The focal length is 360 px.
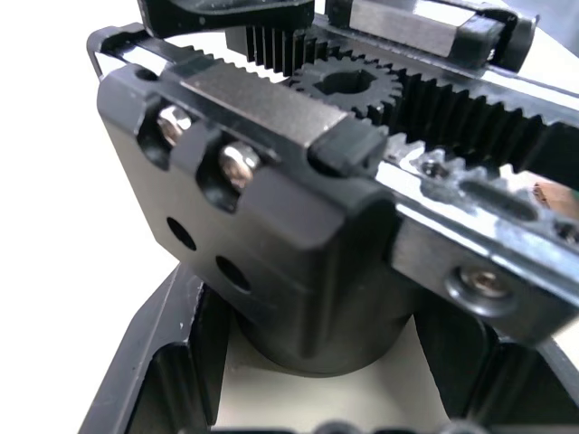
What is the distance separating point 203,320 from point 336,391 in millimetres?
37

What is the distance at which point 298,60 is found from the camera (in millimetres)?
65

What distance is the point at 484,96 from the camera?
0.053m

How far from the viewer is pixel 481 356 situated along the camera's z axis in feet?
0.198

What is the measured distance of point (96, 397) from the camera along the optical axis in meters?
0.053

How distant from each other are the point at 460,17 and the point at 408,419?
3.08 inches

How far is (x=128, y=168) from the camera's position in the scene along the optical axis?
0.055m

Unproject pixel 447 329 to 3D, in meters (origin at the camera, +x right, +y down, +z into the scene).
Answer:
(0.030, 0.022, 0.069)

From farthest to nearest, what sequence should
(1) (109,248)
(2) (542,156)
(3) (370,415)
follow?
(1) (109,248)
(3) (370,415)
(2) (542,156)

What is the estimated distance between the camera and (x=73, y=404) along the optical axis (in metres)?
0.074

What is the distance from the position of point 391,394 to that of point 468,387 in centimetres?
2.1

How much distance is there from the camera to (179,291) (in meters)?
0.066

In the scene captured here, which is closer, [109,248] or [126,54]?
[126,54]

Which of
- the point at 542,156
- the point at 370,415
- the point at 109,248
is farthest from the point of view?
the point at 109,248

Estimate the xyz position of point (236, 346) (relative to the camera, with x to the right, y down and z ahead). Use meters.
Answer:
(-0.012, 0.029, 0.080)

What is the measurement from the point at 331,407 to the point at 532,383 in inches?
1.57

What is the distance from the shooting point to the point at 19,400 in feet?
0.241

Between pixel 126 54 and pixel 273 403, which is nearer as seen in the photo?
pixel 126 54

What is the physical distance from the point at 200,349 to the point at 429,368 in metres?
0.054

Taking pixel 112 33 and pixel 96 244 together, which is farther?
pixel 96 244

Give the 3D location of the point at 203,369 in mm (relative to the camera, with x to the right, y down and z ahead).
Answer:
(-15, 27, 63)

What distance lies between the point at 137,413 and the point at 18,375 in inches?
1.77

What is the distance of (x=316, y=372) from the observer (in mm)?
80
